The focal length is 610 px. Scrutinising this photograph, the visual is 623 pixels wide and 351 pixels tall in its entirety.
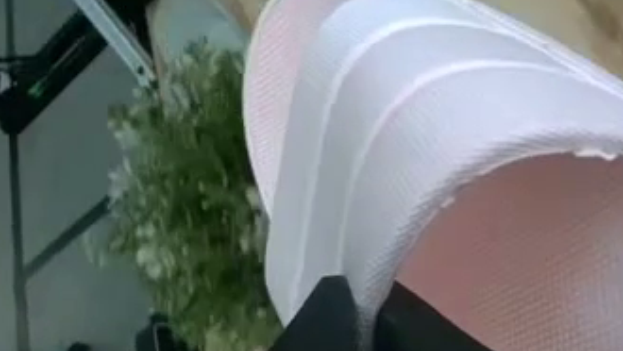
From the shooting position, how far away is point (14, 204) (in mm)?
2550

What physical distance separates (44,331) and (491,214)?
90.52 inches

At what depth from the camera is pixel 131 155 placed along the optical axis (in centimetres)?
29.4

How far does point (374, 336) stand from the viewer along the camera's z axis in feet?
0.295

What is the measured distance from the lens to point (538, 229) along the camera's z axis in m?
0.138

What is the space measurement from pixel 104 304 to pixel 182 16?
158.0cm

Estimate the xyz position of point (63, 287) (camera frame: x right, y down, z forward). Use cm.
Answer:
(-87.7, 39.8, 216.0)

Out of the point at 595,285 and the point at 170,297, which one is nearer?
the point at 595,285

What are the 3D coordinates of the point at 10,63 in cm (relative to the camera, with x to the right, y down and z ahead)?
(-39.0, -14.5, 80.0)

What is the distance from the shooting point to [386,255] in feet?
0.313

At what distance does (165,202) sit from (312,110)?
0.474ft

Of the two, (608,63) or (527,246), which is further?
(608,63)

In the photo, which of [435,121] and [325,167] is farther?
[325,167]

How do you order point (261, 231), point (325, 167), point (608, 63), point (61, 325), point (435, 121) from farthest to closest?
point (61, 325) > point (608, 63) > point (261, 231) > point (325, 167) > point (435, 121)

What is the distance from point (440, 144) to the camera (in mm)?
98

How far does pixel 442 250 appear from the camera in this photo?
0.139 metres

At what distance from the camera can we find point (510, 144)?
0.094 meters

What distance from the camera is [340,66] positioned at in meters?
0.135

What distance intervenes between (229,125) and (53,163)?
2404 millimetres

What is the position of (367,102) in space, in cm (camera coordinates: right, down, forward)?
(1.1, -1.4, 12.0)

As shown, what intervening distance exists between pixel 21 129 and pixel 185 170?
65.8 cm

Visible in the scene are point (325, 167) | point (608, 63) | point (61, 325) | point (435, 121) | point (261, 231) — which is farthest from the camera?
point (61, 325)
